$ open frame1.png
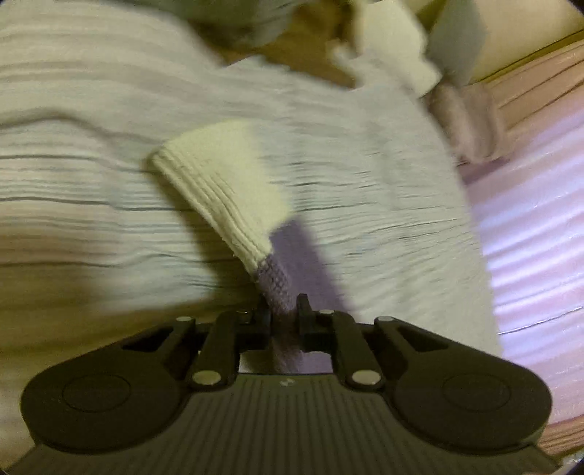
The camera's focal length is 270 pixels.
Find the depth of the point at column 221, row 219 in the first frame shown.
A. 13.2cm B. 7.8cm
A
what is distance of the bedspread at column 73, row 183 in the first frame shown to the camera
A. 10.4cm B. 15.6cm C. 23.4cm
A
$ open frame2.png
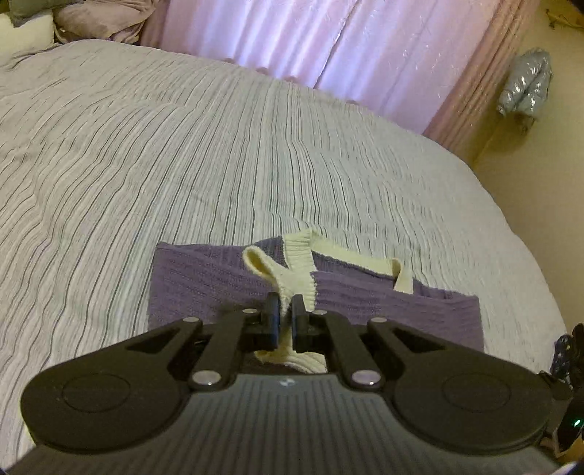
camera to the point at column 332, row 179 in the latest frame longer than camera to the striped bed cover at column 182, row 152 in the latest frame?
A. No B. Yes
B
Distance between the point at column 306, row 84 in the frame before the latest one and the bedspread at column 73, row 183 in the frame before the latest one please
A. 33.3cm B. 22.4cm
B
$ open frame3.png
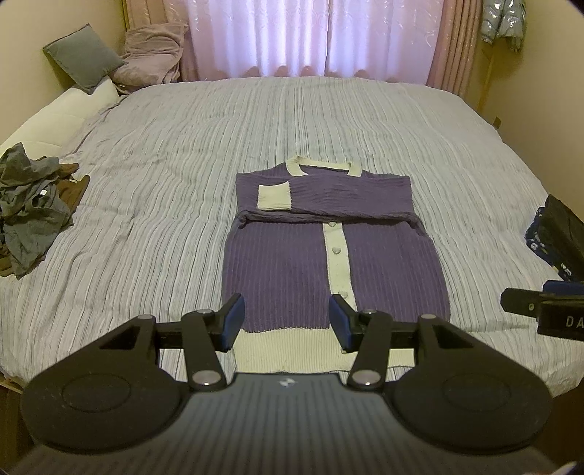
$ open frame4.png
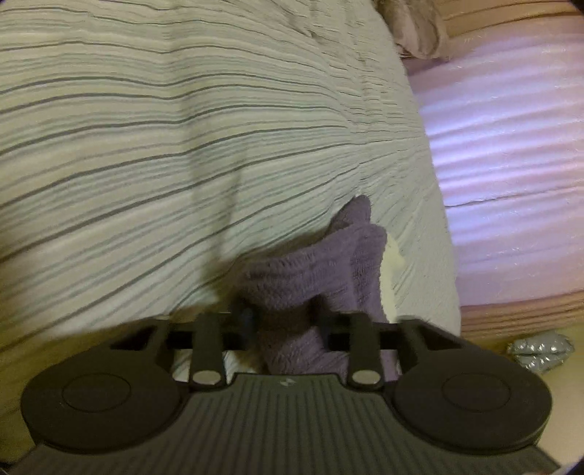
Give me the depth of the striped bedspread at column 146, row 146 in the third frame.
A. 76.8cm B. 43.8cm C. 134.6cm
A
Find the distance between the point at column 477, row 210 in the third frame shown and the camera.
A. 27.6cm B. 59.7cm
B
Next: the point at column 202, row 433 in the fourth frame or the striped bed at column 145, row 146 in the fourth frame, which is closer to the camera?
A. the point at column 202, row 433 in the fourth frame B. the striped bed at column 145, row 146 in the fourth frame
A
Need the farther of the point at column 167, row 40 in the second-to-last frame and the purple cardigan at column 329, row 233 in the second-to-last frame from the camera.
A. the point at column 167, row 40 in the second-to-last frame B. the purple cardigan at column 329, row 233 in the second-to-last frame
A
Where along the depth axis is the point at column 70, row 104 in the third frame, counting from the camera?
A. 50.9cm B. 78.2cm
B
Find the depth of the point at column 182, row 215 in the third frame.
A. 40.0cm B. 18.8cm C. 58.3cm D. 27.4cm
C
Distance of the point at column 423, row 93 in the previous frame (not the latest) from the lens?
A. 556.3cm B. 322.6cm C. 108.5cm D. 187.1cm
C
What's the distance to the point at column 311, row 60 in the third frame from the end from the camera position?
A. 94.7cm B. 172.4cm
A
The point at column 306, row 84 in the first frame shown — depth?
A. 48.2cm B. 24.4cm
B
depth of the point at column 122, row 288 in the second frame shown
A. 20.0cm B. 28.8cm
A
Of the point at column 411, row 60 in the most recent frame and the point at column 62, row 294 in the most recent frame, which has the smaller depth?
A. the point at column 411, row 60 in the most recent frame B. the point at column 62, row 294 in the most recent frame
B
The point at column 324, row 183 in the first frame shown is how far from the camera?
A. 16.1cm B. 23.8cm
B
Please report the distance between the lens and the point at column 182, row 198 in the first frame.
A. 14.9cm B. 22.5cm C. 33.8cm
A
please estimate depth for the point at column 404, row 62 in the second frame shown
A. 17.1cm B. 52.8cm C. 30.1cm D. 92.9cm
D
